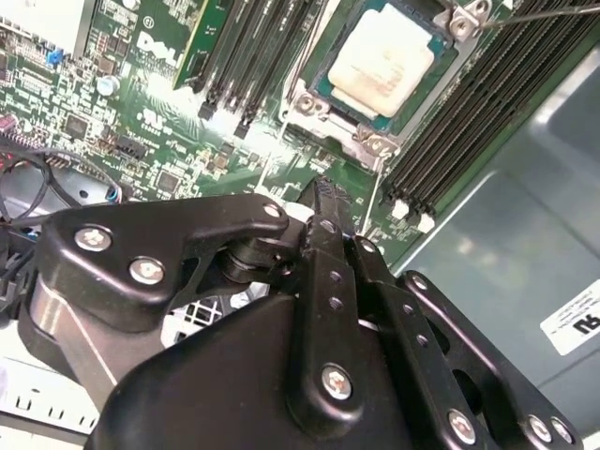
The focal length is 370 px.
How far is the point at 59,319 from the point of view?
0.222 ft

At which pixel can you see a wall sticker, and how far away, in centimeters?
(574, 318), 14.3 centimeters

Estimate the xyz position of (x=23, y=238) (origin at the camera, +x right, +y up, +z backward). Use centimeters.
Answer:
(-14.9, -0.8, -20.0)

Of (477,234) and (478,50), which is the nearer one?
(478,50)

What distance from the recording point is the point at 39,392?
0.217 meters

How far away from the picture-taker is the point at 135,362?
0.207ft

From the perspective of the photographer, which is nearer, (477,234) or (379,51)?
(379,51)

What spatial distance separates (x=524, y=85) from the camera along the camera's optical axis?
19.7 centimetres

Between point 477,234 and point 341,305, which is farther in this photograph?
point 477,234

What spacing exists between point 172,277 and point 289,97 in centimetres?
14.9

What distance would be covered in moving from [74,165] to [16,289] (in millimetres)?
80

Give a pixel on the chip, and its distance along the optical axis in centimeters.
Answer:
(383, 58), 18.4 centimeters

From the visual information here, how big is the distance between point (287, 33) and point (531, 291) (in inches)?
6.58

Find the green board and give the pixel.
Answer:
(85, 112)

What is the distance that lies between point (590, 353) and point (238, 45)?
19.9 cm

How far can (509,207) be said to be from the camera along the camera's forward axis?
0.644 ft

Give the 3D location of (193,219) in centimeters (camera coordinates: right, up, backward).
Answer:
(-2.6, 0.1, -9.2)

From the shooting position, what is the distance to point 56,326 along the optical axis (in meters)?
0.069

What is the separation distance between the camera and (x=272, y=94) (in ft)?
0.662

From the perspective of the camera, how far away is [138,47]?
0.620 feet

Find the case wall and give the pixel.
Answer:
(526,235)
